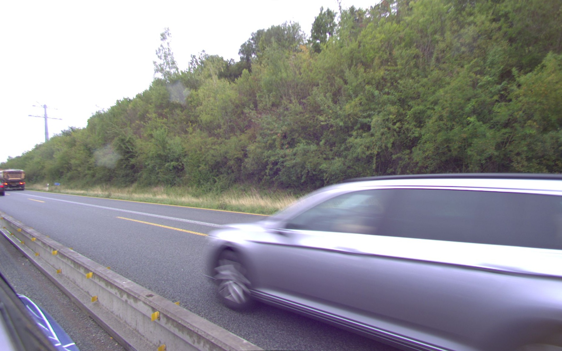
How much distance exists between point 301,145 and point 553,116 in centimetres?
899

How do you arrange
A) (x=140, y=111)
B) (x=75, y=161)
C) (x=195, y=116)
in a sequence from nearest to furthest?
(x=195, y=116)
(x=140, y=111)
(x=75, y=161)

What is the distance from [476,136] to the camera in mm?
9748

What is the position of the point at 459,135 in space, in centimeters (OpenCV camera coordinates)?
(600, -125, 959)

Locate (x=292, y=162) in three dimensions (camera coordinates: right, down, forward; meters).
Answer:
(0.73, -0.54, 13.78)

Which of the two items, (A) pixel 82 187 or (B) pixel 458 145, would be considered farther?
(A) pixel 82 187

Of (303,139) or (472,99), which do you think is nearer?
(472,99)

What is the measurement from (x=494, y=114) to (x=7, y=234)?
1475 centimetres

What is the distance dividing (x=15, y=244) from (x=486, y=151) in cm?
1300

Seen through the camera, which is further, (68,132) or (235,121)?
(68,132)

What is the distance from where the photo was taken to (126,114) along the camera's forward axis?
4733 centimetres

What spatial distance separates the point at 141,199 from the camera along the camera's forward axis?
67.5 feet

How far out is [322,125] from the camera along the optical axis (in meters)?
15.3

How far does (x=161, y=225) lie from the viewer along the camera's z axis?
949cm

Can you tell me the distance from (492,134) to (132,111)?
46.1 m

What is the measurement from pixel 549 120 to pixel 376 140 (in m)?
5.45

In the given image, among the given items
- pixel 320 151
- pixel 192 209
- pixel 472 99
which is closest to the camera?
pixel 472 99

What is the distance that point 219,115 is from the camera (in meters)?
24.0

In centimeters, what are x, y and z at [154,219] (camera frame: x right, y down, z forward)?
(-459, 163, 1095)

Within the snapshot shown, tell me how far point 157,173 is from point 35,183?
49659 millimetres

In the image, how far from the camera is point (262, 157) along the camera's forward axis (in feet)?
52.7

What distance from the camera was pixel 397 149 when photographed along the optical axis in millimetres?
11866

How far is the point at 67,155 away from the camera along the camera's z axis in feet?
145
